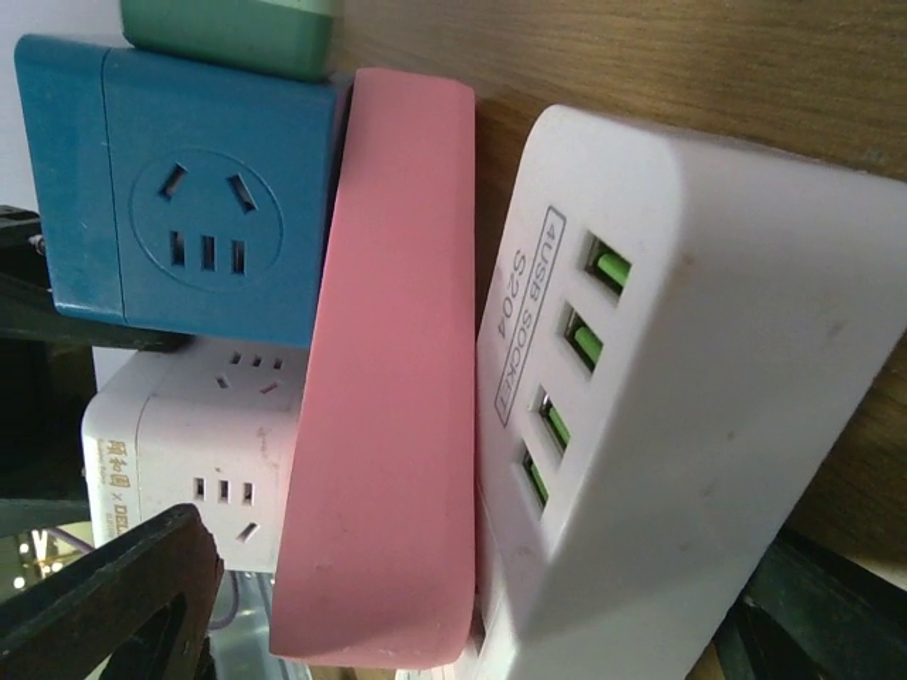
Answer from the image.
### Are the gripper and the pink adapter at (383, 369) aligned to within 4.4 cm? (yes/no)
yes

